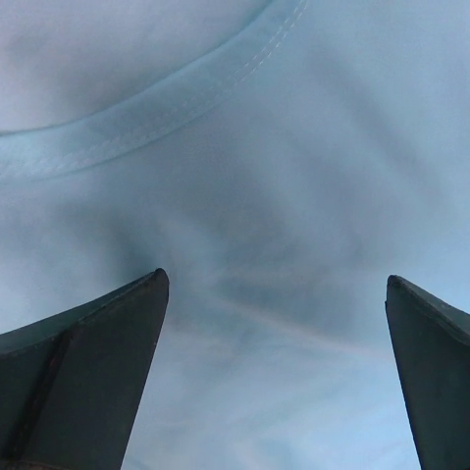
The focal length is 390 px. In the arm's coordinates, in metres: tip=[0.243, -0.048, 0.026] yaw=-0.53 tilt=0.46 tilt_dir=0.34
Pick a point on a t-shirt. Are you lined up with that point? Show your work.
T-shirt: at (342, 146)
Where the gripper would land: (261, 254)
Error right in the picture ~ 0.034 m
Error up in the picture ~ 0.045 m
Picture right, in the arm's axes = (cos(yaw), sin(yaw)) = (cos(-0.53), sin(-0.53)) = (0.863, -0.506)
Picture up, in the arm's axes = (-sin(yaw), cos(yaw)) = (0.506, 0.863)
Move = error right * picture right + error up * picture up = 0.034 * (0.863, -0.506) + 0.045 * (0.506, 0.863) = (0.052, 0.022) m
Goal = tip + move = (0.243, -0.048) + (0.052, 0.022) = (0.295, -0.026) m
Length of the move = sqrt(0.052**2 + 0.022**2) = 0.056 m
Lined up (within 0.02 m)? 0.056 >= 0.02, so no
